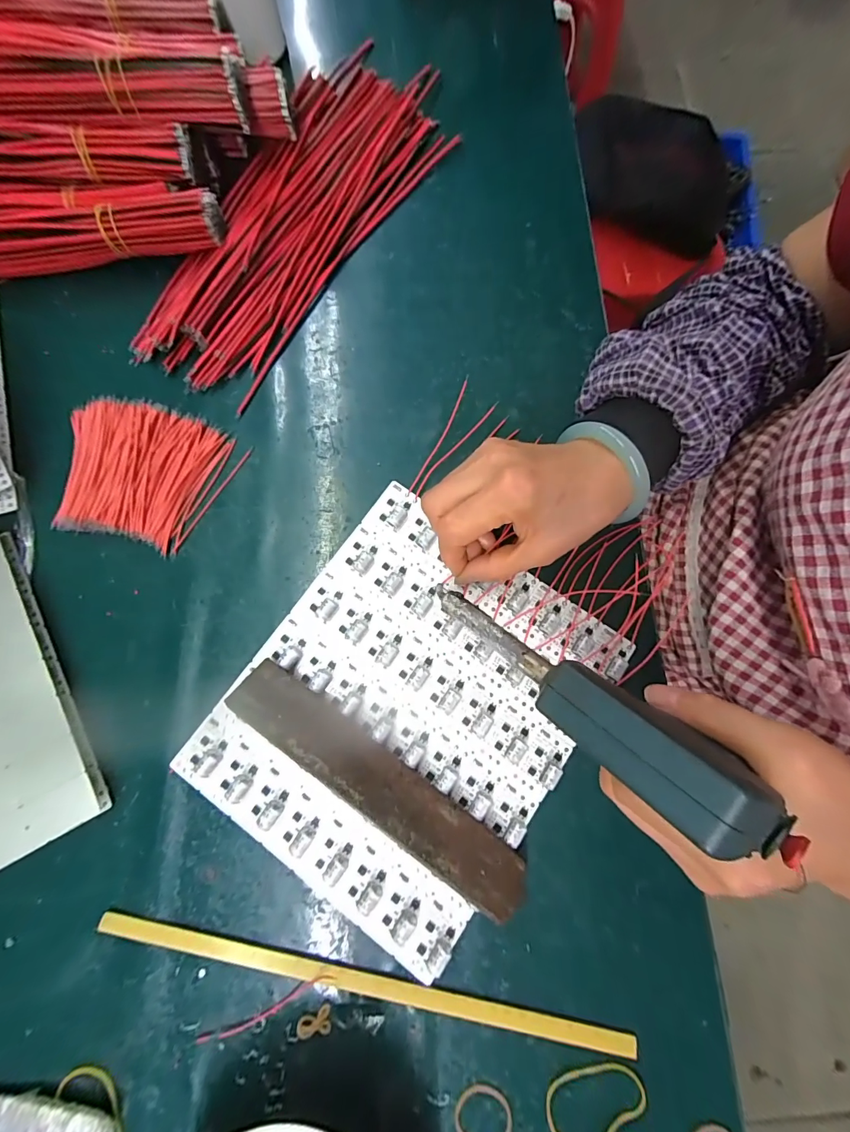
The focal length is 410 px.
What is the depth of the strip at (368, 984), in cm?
23.6
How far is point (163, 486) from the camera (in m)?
0.288
